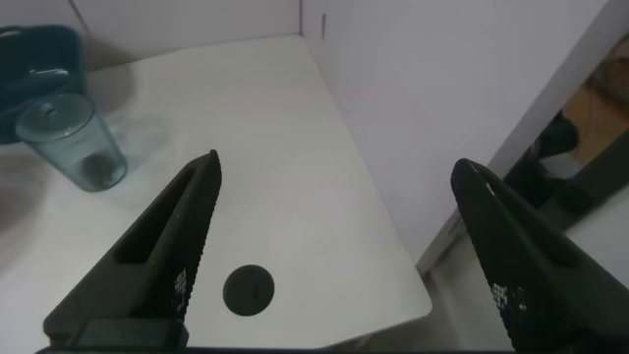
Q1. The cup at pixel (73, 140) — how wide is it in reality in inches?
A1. 3.0 inches

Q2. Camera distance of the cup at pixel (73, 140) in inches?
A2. 14.2 inches

